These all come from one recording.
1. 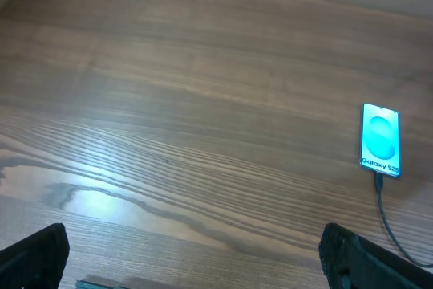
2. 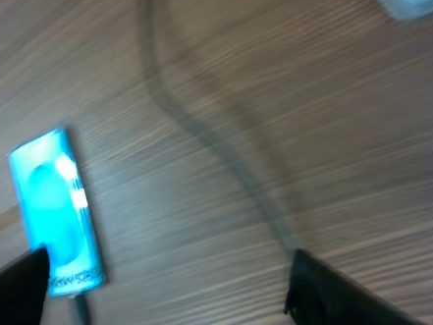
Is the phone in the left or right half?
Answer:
left
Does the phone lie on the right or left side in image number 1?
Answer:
right
